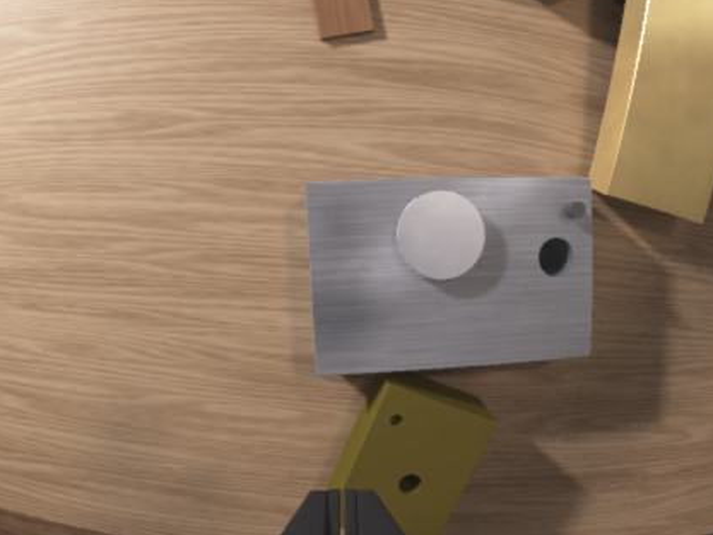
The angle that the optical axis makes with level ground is 85 degrees.
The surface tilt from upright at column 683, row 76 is 76 degrees.
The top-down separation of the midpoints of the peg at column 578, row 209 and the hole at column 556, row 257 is 1 inch.
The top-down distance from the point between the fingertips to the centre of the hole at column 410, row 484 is 3 inches.
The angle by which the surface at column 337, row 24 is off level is 1 degree.
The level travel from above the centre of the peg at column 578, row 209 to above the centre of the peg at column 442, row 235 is 3 inches.
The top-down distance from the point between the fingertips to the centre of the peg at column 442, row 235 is 3 inches.
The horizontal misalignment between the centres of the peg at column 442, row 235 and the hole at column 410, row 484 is 5 inches.
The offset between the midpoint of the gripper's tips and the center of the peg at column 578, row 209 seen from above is 5 inches.
